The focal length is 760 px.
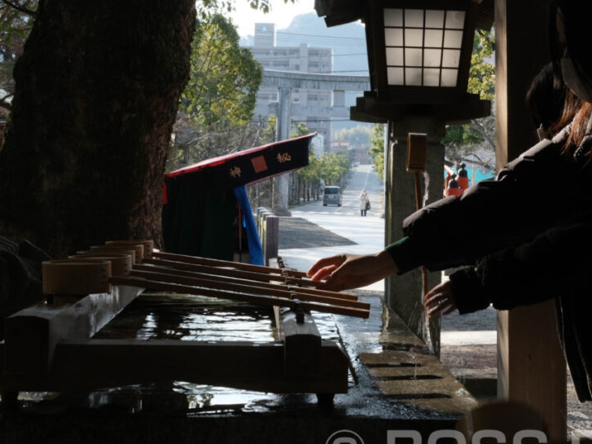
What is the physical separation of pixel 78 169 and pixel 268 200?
36920mm

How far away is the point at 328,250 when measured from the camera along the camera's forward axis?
71.5 ft

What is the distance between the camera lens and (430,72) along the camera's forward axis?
17.6ft

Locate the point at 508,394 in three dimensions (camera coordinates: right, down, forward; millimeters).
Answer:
(825, 670, 2903)

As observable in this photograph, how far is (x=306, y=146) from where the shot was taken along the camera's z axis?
12.6 metres

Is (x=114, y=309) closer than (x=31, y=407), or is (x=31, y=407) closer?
(x=31, y=407)

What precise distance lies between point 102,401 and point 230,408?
37 centimetres

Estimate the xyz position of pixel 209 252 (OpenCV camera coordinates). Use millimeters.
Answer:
(-1336, 468, 11886)

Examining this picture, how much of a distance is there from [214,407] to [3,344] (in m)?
0.59

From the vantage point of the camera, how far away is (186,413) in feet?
6.80

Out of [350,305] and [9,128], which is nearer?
[350,305]

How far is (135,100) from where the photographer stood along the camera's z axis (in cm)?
534

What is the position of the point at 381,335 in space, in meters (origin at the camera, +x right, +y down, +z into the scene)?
(0.39, 0.51, 3.42)

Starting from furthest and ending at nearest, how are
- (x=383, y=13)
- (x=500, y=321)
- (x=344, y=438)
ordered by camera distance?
(x=383, y=13)
(x=500, y=321)
(x=344, y=438)

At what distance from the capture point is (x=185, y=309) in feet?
11.4

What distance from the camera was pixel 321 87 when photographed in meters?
58.4

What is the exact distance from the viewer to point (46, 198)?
5.10 metres

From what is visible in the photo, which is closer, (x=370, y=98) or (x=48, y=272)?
(x=48, y=272)

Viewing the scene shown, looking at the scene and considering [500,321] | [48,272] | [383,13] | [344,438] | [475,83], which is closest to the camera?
[344,438]

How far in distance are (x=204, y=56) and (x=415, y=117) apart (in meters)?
23.3

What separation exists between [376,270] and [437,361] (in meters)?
0.94

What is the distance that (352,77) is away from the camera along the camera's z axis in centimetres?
5796

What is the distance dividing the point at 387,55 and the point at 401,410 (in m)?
3.64
